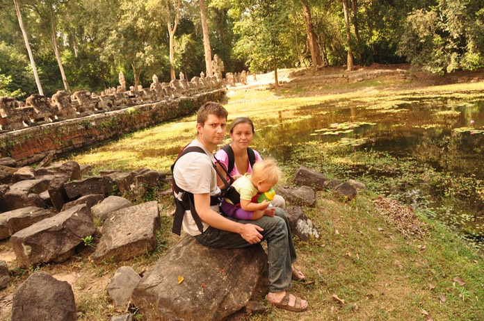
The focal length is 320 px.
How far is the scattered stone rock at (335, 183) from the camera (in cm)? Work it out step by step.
Edge pixels: (327, 189), (340, 179)
True size: about 25.5 cm
Size in pixels = sqrt((340 - 327)^2 + (189 - 179)^2) = 16 px
Depth = focal length * true size / size in pixels = 320 * 25.5 / 16 = 510.0 cm
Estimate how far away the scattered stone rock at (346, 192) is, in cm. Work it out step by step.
Edge pixels: (332, 191), (357, 191)
True size: about 37.1 cm
Size in pixels = 357 - 332 = 25 px
Depth = focal length * true size / size in pixels = 320 * 37.1 / 25 = 474.9 cm
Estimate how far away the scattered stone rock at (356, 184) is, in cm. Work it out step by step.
Edge pixels: (348, 179), (365, 188)
True size: about 32.9 cm
Size in pixels = sqrt((365 - 348)^2 + (188 - 179)^2) = 19 px
Depth = focal length * true size / size in pixels = 320 * 32.9 / 19 = 554.1 cm
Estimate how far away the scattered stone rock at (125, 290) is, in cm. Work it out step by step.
Edge pixels: (131, 267), (114, 306)
True size: about 37.0 cm
Size in pixels = sqrt((131 - 114)^2 + (306 - 267)^2) = 43 px
Depth = focal length * true size / size in pixels = 320 * 37.0 / 43 = 275.3 cm
